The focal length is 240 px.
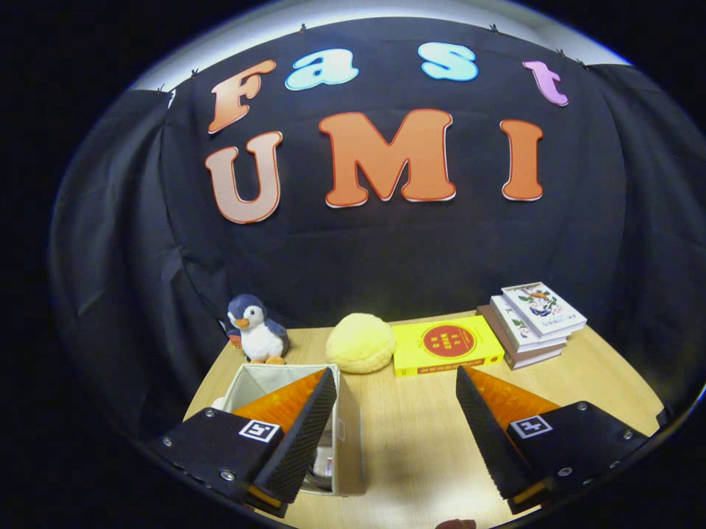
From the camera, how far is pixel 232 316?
53.5 centimetres

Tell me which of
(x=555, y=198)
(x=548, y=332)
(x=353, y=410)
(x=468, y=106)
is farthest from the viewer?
(x=555, y=198)

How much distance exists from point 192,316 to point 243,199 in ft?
1.922

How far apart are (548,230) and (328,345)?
2.546 feet

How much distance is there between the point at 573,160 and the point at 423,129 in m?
0.535

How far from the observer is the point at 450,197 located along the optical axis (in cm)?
59.2

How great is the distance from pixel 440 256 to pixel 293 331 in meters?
0.532

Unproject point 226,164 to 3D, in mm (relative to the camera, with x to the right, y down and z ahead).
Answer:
(-436, -375, 654)

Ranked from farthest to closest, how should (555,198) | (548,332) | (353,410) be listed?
(555,198)
(548,332)
(353,410)

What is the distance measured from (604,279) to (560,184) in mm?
532

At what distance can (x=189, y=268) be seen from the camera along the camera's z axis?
0.817 meters

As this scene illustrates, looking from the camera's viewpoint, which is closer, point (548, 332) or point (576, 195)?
point (548, 332)

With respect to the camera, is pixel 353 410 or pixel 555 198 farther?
pixel 555 198

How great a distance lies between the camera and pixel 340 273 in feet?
2.432

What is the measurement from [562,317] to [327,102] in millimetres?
912

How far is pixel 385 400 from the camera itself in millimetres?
425

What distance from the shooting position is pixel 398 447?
30.4 cm

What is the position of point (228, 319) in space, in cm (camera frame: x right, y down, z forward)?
(-55.1, 25.9, 92.6)

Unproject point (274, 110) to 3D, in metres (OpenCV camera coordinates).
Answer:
(-0.267, -0.532, 0.562)

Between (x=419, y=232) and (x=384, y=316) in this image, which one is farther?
(x=384, y=316)

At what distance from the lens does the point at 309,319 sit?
0.844m

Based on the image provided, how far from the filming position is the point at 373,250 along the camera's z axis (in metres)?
0.693

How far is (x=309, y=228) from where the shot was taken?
697mm
